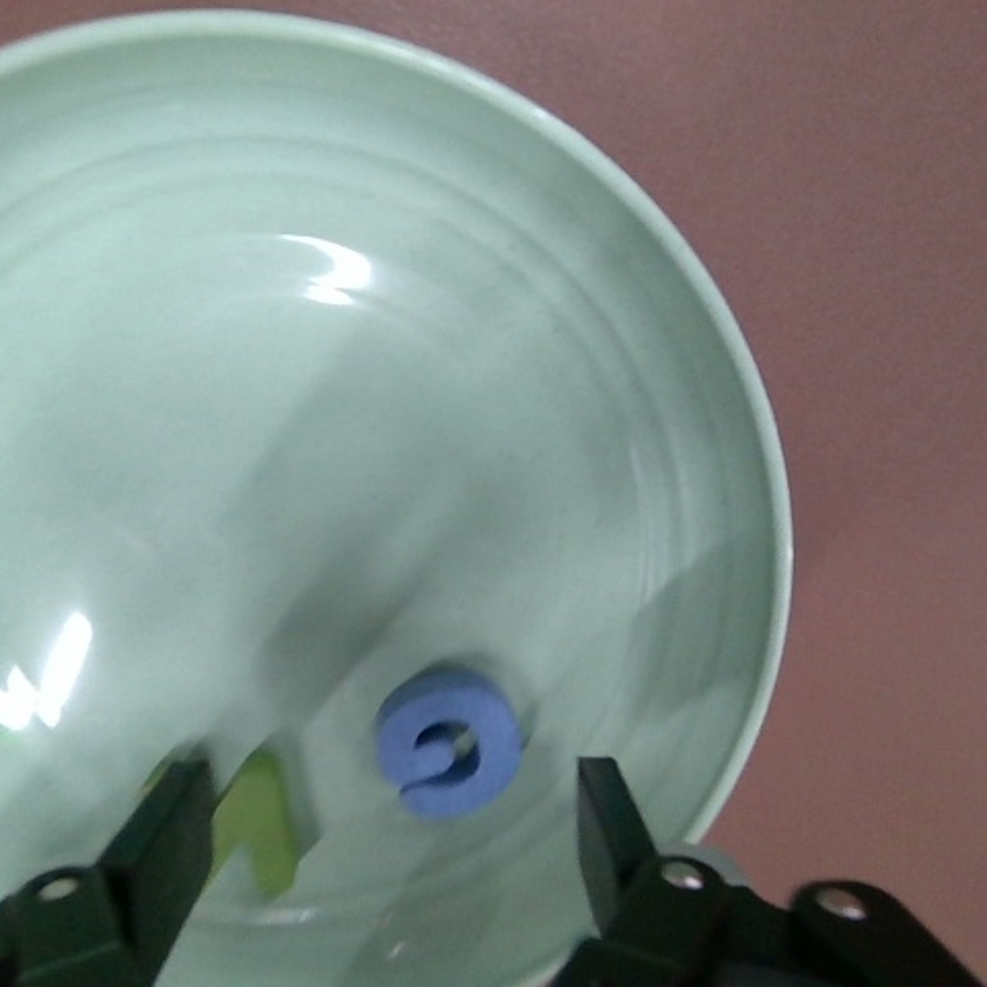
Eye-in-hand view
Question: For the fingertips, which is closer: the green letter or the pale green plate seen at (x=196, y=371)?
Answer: green letter

